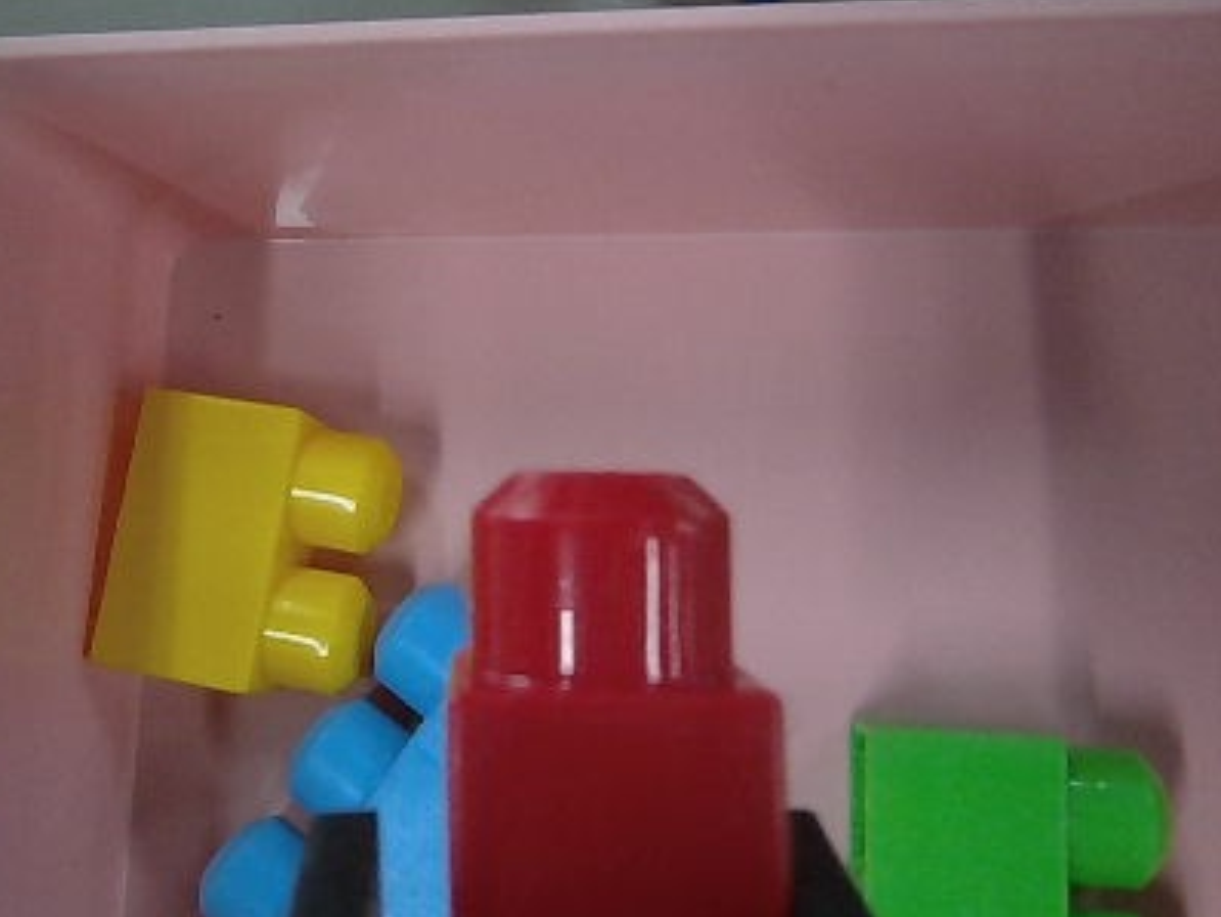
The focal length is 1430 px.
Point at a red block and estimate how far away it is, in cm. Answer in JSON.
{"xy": [618, 762], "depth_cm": 14.4}
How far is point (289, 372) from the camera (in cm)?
35.2
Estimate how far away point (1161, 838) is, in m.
0.275
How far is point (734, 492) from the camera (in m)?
0.327
